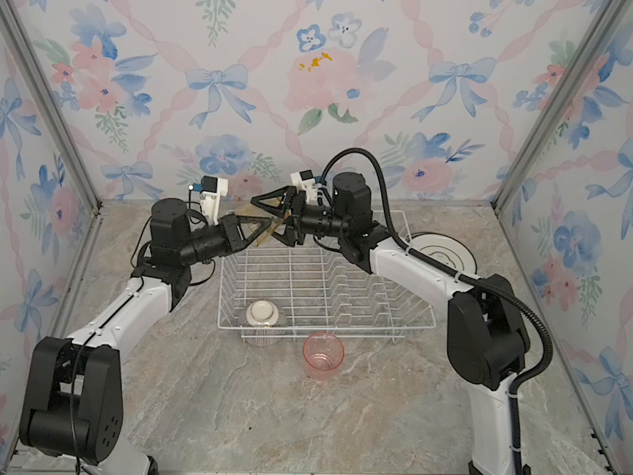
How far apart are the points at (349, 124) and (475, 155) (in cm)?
36.6
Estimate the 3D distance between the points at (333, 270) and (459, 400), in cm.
40.4
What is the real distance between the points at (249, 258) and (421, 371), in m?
0.484
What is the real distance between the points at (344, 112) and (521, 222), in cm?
59.6
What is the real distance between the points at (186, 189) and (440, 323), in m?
0.767
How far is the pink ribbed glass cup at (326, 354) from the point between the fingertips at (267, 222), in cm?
33.1
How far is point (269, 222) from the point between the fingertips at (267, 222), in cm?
1.1
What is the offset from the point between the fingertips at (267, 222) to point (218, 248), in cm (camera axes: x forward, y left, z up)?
-6.4, 8.6, -5.0
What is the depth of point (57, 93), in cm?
100.0
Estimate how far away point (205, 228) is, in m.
0.727
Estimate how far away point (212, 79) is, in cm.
97.7
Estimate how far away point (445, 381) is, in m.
0.902
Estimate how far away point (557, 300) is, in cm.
103.0
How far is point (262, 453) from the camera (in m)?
0.814
